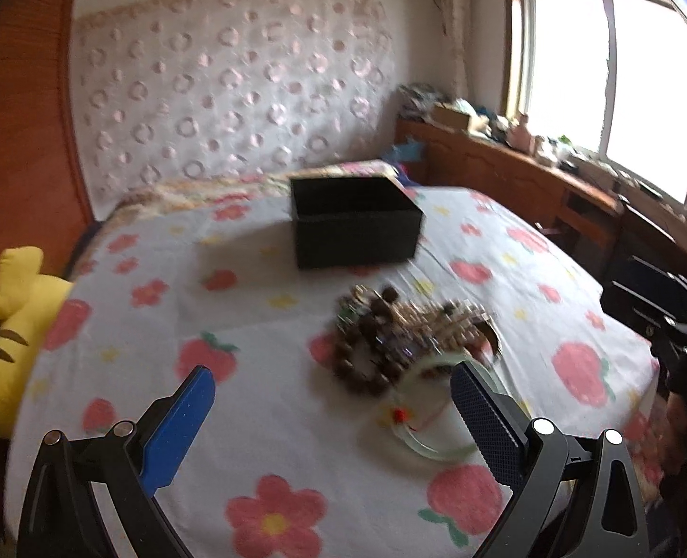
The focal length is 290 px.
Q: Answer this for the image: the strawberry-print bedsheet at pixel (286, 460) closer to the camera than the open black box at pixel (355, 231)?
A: yes
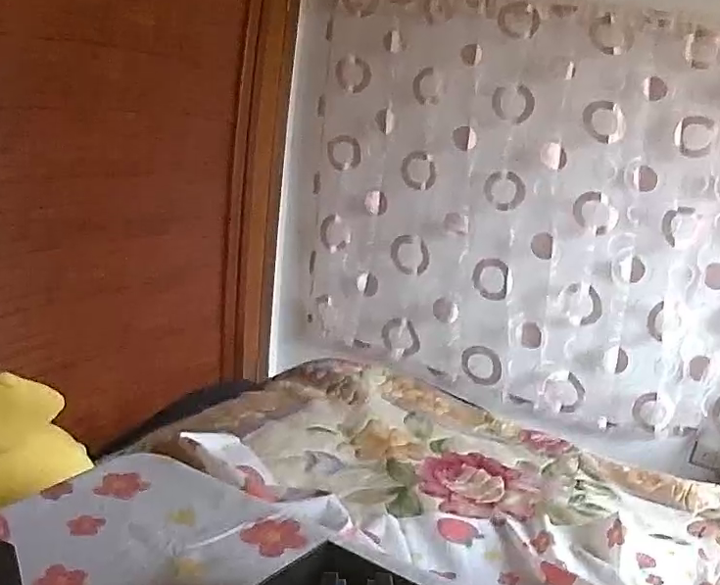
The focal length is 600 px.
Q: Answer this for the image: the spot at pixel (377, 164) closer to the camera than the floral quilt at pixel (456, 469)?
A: no
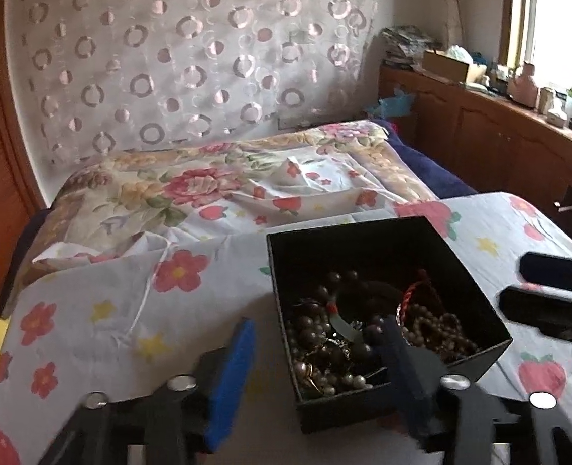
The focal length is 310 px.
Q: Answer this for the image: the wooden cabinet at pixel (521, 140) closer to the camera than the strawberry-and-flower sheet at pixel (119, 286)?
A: no
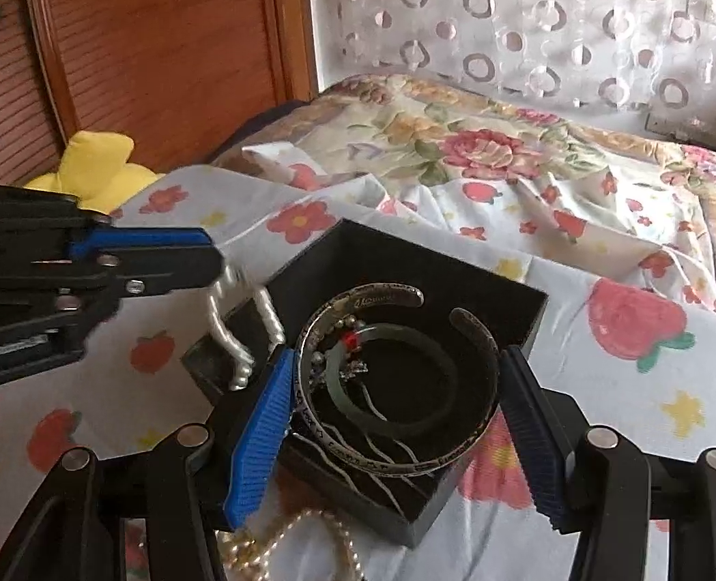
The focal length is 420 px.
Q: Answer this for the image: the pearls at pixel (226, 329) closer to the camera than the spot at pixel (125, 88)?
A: yes
